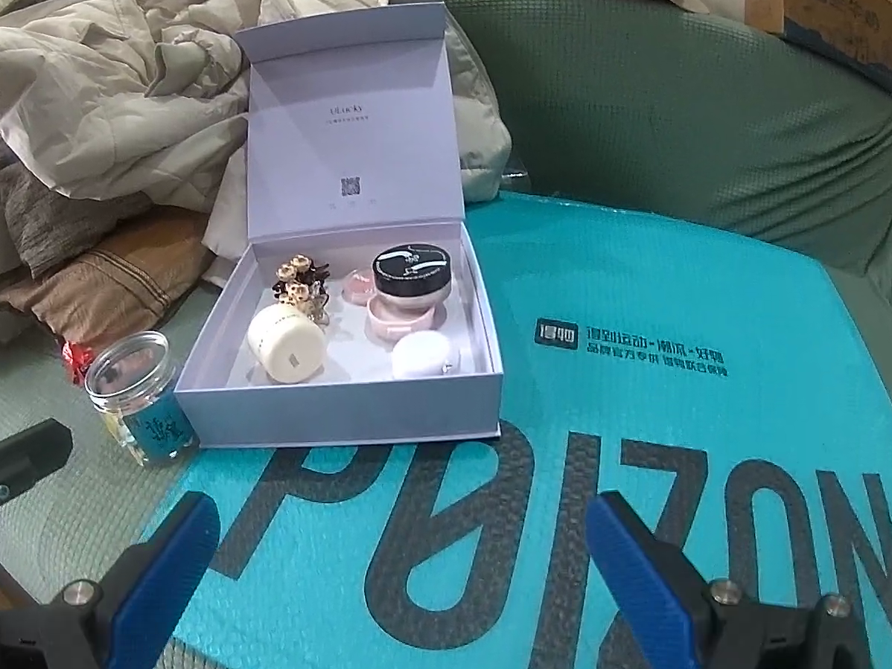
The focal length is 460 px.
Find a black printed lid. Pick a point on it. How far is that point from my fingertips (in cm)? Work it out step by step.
Where the fingertips would meet: at (404, 489), depth ≈ 12.9 cm
Black printed lid: at (406, 269), depth ≈ 38.6 cm
Forward = object depth − fingertip depth = 38.6 − 12.9 = 25.7 cm
Right of the fingertips ≈ 0.4 cm
Down from the fingertips ≈ -11.4 cm
Distance = √(forward² + right² + down²) = √(25.7² + 0.4² + (-11.4)²) = 28.1 cm
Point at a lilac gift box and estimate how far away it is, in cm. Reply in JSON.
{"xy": [353, 148], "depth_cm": 44.5}
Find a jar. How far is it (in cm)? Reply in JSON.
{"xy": [134, 373], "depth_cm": 31.2}
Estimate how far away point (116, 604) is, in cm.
6.3
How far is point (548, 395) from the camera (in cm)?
34.8
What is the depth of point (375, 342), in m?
0.405
